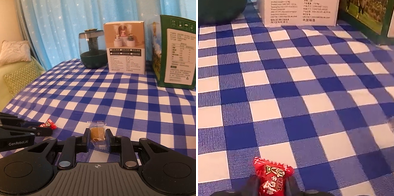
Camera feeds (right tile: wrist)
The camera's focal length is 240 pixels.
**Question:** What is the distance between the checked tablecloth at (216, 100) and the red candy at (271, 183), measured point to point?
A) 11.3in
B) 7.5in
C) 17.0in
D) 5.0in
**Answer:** D) 5.0in

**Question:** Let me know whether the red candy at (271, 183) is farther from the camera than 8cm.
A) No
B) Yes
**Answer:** B) Yes

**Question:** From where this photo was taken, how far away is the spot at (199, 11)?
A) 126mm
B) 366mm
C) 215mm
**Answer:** B) 366mm

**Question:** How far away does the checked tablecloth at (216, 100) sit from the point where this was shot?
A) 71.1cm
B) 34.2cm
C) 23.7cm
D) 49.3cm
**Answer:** C) 23.7cm

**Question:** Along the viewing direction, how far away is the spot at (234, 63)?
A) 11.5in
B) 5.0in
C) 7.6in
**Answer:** A) 11.5in

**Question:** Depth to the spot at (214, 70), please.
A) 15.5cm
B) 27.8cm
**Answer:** B) 27.8cm

